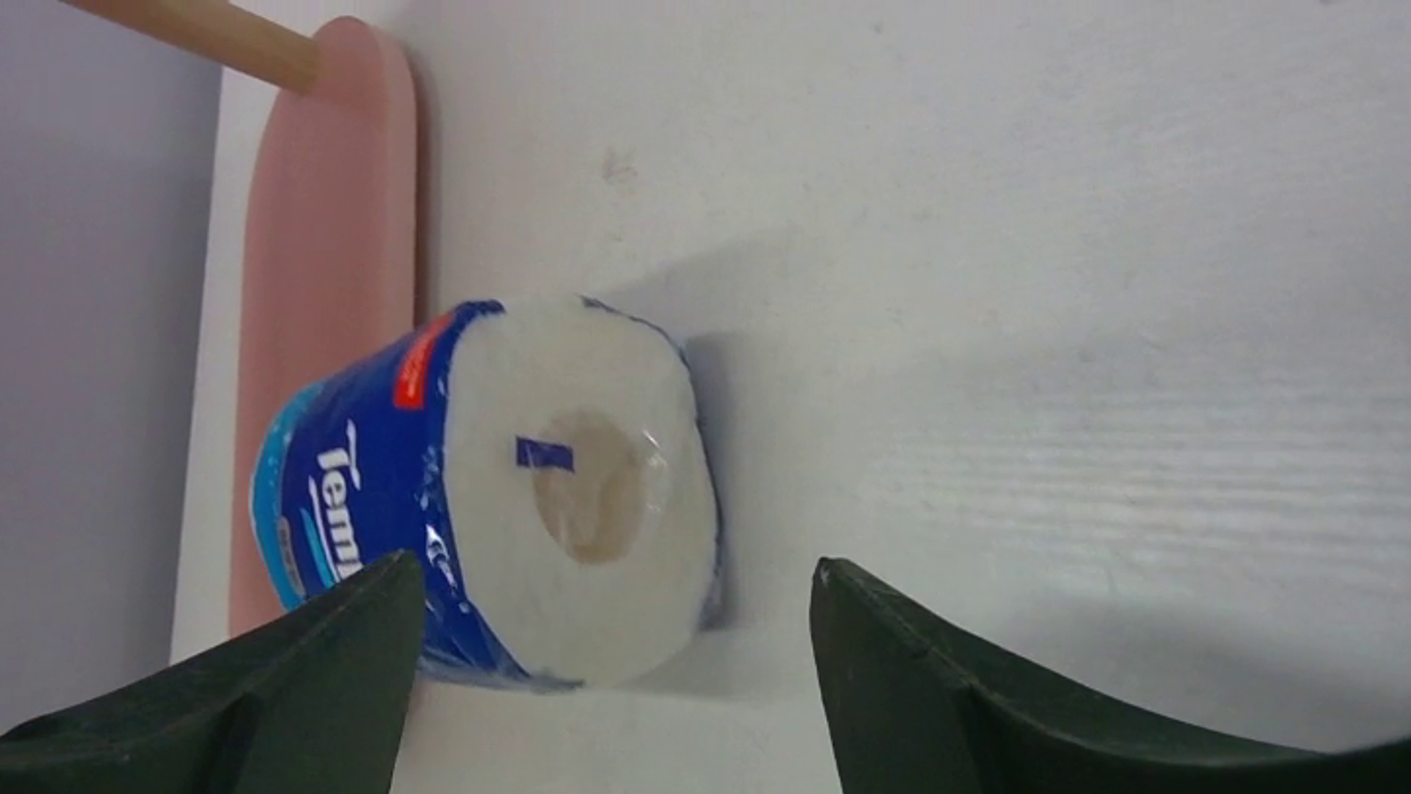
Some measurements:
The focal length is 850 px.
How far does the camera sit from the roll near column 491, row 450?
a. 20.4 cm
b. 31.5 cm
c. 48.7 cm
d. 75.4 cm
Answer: a.
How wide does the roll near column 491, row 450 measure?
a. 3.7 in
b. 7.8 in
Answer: a.
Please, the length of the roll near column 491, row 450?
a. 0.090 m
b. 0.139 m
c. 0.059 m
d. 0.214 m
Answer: b.
